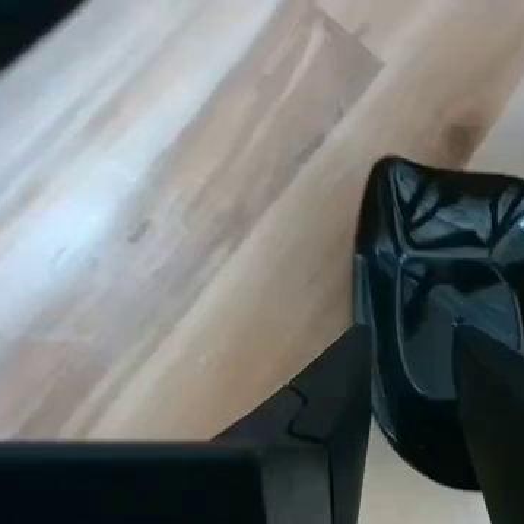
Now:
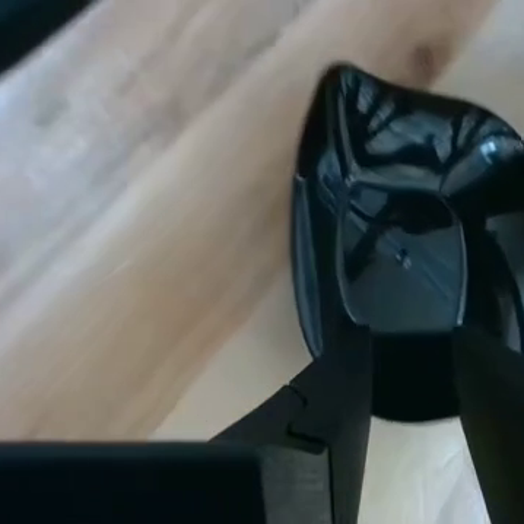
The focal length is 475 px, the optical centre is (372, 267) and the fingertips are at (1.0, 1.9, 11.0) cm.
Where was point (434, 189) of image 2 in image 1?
[483, 257]
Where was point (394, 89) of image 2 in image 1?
[436, 175]
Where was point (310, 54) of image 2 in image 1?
[354, 147]
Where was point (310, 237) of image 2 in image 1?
[370, 305]
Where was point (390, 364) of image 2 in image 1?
[445, 428]
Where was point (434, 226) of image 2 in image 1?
[485, 285]
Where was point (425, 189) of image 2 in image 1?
[475, 257]
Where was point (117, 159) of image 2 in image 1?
[195, 264]
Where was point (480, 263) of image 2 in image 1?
out of view
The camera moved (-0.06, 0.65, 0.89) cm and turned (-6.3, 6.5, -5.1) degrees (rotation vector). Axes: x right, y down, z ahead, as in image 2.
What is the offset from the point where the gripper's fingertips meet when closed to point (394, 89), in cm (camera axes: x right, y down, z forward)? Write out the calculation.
Same point in image 1: (436, 175)
Lens distortion: small
With the camera's turn undone = (436, 175) rotated by (6.3, -6.5, 5.1) degrees = (393, 124)
Disparity in y = 124 - 89 = 35 px
Pixels from centre = 124 - 267 = -143 px
Depth = (focal length * move down - pixels from centre * move ahead) / disparity = (475 * 0.65 - (-143) * 0.89) / 35 = (308.75 - (-127.27)) / 35 = 436.02 / 35 = 12.5 cm
Right of the camera = (x - centre x) * depth / focal length = (394 - 372) * 12.5 / 475 = 0.6 cm
Down from the camera = (y - centre y) * depth / focal length = (89 - 267) * 12.5 / 475 = -4.7 cm
Offset = (right, down, depth) - fingertips = (0.6, -4.7, 12.5) - (1.0, 1.9, 11.0) = (-0.4, -6.6, 1.5) cm
Is that point where the fingertips would close? no
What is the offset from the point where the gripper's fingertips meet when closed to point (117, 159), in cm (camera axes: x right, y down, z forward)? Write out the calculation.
Same point in image 1: (195, 264)
Lens distortion: small
With the camera's turn undone = (195, 264) rotated by (6.3, -6.5, 5.1) degrees = (132, 191)
Disparity in y = 191 - 159 = 32 px
Pixels from centre = 191 - 267 = -76 px
Depth = (focal length * move down - pixels from centre * move ahead) / disparity = (475 * 0.65 - (-76) * 0.89) / 32 = (308.75 - (-67.64)) / 32 = 376.39 / 32 = 11.8 cm
Right of the camera = (x - centre x) * depth / focal length = (117 - 372) * 11.8 / 475 = -6.3 cm
Down from the camera = (y - centre y) * depth / focal length = (159 - 267) * 11.8 / 475 = -2.7 cm
Offset = (right, down, depth) - fingertips = (-6.3, -2.7, 11.8) - (1.0, 1.9, 11.0) = (-7.3, -4.6, 0.8) cm
Is that point where the fingertips would close? no
